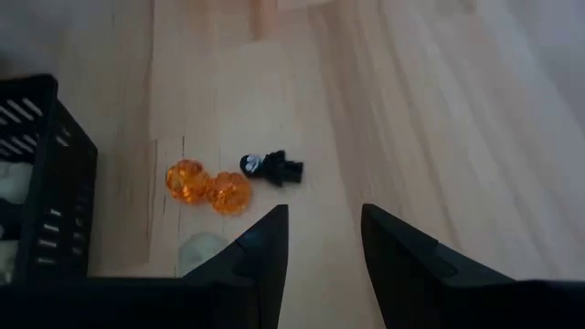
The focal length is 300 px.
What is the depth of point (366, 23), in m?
0.208
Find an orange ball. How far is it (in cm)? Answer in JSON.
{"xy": [187, 176], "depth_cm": 16.0}
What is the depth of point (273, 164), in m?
0.163
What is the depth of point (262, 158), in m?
0.175
